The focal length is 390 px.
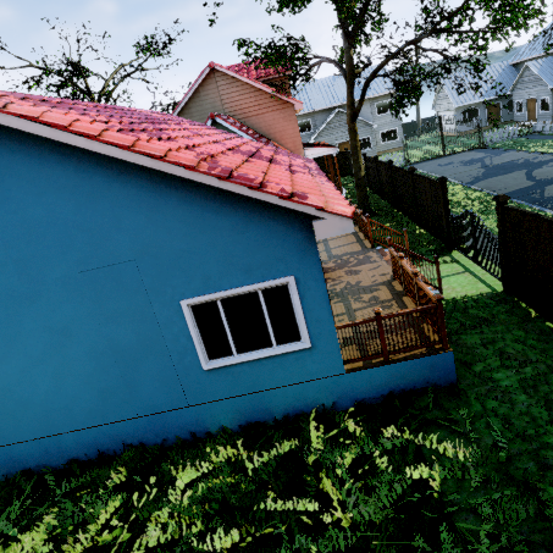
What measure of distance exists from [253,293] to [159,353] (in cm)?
206

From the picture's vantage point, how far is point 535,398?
21.9ft

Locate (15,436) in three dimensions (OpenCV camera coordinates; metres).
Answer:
(-4.97, 3.01, 7.99)

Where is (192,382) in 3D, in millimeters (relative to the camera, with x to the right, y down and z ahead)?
(-1541, 1927, 7487)

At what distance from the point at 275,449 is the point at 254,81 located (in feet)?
66.0

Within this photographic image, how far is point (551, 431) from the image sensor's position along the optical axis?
602 centimetres

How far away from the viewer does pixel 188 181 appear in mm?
6127

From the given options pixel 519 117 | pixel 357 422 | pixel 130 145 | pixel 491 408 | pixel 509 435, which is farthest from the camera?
pixel 519 117

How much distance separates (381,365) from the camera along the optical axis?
728 cm

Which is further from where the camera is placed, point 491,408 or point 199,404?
point 199,404

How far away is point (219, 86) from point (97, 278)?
18.6 m

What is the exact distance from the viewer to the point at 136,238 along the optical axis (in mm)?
6492

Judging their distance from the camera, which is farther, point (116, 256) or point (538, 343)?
point (538, 343)

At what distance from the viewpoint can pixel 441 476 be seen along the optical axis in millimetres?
5787

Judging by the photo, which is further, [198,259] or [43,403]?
[43,403]

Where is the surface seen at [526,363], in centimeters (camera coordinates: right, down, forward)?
(476, 162, 737)

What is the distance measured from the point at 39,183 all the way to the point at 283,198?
384 centimetres

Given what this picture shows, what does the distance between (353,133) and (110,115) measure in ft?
42.9

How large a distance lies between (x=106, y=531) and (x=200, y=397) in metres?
2.32

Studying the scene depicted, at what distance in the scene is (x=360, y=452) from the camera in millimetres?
6517

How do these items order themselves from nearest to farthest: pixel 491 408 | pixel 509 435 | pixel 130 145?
pixel 130 145 → pixel 509 435 → pixel 491 408

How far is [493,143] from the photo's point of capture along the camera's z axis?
106 ft

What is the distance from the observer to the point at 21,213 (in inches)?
251
